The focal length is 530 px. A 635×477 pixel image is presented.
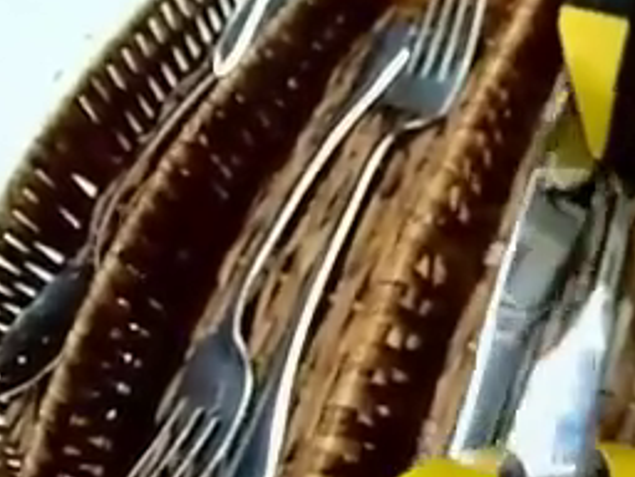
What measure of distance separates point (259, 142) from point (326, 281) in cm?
5.7

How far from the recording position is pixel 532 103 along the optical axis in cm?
15.7

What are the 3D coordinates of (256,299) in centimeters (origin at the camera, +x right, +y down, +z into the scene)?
(-2.1, 2.0, 17.6)

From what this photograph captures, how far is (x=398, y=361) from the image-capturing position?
0.394 ft

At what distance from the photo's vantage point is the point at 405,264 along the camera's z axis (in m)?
0.12

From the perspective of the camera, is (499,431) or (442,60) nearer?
(499,431)

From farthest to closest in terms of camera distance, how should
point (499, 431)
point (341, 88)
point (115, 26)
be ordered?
point (115, 26), point (341, 88), point (499, 431)

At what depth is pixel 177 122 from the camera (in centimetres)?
23.5

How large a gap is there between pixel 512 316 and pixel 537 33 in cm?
8.9

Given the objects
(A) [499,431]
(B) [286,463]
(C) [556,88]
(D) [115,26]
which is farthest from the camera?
(D) [115,26]

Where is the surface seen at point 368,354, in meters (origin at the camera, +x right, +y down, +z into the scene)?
(0.010, 0.024, 0.110)

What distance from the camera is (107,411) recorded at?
5.99 inches

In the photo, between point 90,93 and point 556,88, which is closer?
point 556,88

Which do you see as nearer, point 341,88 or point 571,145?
point 571,145

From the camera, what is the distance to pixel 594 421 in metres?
0.12

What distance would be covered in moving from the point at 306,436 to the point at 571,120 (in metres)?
0.14

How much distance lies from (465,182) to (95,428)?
0.13m

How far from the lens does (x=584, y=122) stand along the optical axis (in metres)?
0.14

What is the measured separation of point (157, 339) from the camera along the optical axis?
16.8 cm

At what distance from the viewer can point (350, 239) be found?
0.17m

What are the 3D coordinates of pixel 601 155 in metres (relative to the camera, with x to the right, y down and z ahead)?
(0.087, -0.026, 0.144)

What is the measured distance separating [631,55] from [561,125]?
4.1 cm
